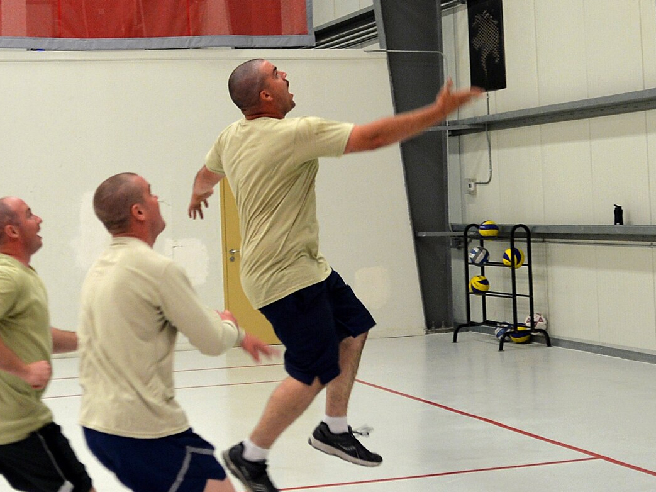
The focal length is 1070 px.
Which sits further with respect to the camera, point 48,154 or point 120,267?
point 48,154

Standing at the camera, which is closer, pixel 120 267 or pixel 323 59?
pixel 120 267

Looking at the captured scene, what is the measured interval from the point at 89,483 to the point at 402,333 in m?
10.7

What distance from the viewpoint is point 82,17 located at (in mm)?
13949

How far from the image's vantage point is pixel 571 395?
9.90 meters

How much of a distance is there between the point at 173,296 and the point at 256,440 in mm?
1654

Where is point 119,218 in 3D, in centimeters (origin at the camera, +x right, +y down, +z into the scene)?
(-76, -10, 391)

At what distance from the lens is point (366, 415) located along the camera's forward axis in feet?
30.6

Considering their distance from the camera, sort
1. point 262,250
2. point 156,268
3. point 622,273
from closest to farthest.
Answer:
point 156,268, point 262,250, point 622,273

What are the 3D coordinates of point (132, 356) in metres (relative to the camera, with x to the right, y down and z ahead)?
(-0.69, 0.39, 3.81)

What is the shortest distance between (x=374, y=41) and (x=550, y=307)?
19.7 ft

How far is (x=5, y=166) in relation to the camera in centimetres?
1356

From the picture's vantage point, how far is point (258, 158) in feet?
16.8

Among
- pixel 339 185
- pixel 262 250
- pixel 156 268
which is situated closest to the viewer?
pixel 156 268

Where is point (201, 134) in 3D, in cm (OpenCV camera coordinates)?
(-168, -147, 1418)

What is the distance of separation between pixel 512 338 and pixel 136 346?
10188mm

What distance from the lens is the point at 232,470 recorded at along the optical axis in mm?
5260

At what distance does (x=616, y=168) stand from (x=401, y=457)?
5.70 metres

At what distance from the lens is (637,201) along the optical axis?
1173cm

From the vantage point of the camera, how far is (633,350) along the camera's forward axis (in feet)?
39.2

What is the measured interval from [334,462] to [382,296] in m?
7.36

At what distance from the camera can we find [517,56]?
13.8m
